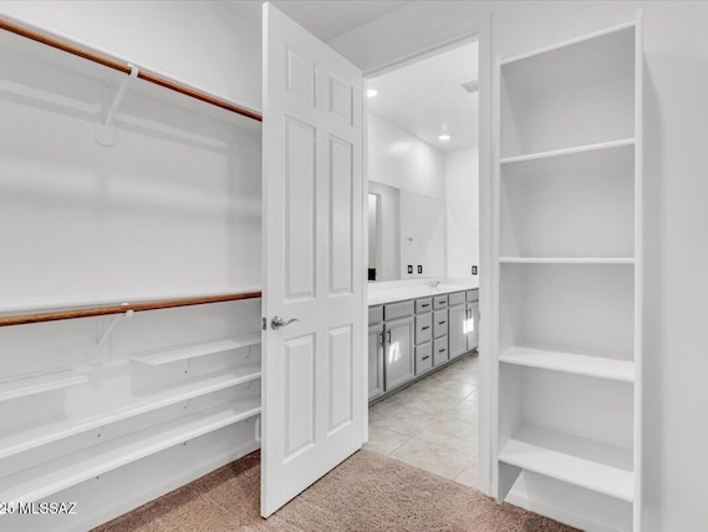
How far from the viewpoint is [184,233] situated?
7.00ft

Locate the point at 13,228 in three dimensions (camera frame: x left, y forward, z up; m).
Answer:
(1.31, 1.58, 0.14)

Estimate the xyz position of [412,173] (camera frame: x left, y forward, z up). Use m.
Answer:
(-0.71, 4.82, 1.11)

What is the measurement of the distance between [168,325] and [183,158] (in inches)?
34.1

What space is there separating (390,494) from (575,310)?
1.29m

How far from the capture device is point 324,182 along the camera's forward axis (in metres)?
2.17

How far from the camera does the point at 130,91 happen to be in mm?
1897

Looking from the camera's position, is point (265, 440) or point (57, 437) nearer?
point (57, 437)

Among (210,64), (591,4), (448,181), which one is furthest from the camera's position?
(448,181)

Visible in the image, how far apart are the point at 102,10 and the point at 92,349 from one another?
1.51 meters

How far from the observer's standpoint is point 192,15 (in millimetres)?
2156

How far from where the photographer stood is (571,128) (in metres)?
1.83

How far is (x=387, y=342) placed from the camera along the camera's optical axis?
3317mm

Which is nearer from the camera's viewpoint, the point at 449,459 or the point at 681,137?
the point at 681,137

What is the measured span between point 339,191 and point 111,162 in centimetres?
110

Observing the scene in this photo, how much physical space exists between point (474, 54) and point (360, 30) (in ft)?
2.98

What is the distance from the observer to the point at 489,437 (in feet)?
6.53

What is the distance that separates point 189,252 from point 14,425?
3.26ft

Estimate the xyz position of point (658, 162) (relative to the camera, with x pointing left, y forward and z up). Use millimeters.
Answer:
(-1233, 1581, 417)

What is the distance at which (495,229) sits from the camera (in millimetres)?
1818

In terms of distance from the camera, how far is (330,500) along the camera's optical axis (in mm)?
1982

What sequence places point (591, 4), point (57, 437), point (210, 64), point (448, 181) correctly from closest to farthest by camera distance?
point (57, 437) → point (591, 4) → point (210, 64) → point (448, 181)

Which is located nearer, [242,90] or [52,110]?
[52,110]
